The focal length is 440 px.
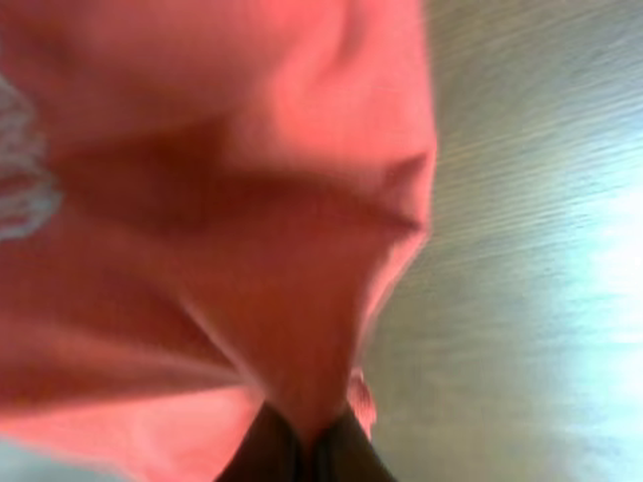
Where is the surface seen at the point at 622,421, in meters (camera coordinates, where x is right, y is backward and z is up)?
(0.111, -0.163, -0.066)

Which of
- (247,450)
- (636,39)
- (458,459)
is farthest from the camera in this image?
(458,459)

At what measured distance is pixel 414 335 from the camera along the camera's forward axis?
0.538 feet

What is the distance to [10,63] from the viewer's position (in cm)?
13.4

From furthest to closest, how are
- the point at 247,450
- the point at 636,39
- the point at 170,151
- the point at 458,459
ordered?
1. the point at 458,459
2. the point at 170,151
3. the point at 636,39
4. the point at 247,450

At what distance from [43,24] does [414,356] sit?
0.550 feet

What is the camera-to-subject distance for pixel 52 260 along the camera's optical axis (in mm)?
160

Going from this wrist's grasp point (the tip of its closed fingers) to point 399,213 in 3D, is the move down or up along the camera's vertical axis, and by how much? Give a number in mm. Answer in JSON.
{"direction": "up", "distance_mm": 44}

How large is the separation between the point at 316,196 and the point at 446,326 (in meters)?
0.068

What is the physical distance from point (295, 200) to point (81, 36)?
81 mm

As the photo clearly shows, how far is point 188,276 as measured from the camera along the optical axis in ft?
0.498

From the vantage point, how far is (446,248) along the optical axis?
14.7 cm

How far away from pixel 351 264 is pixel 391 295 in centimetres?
2.4

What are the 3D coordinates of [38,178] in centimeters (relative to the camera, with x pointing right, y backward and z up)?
(-10.1, -15.0, 2.2)

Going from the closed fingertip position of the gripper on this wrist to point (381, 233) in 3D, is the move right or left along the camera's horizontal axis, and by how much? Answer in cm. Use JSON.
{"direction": "right", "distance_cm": 2.3}

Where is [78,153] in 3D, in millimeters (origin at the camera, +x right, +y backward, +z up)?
(-83, -145, 30)

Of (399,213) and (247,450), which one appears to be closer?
(247,450)

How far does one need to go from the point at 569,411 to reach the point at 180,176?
0.166m

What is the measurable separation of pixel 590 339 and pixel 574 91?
0.084 m

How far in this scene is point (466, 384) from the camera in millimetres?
169

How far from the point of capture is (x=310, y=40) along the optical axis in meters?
0.120

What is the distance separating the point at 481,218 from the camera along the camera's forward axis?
0.463 feet

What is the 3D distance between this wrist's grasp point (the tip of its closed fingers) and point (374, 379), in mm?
88

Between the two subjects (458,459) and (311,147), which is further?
(458,459)

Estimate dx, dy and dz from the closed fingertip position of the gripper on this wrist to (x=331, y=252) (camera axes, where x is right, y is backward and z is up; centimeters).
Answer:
(0.7, -4.9, 3.1)

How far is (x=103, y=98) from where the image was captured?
0.135 m

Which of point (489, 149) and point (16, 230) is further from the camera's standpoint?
point (16, 230)
